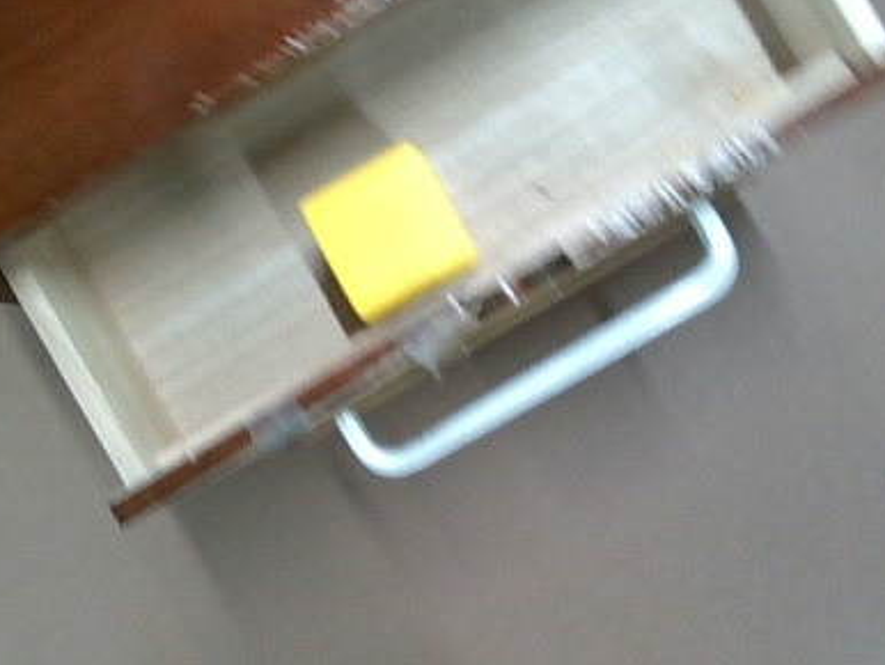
Which way would a fan aimed from the yellow block @ (388, 228) at the white handle push the air, left or right as seen by the camera?
A) right B) left
A
For an observer opposite the camera and looking at it, does the yellow block @ (388, 228) appear to the right of the white handle?
A) no B) yes
B
Hooking the drawer @ (601, 53) and towing it leftward across the picture would take it which way, toward the centre or away from the centre?
A) away from the centre B) toward the centre
B
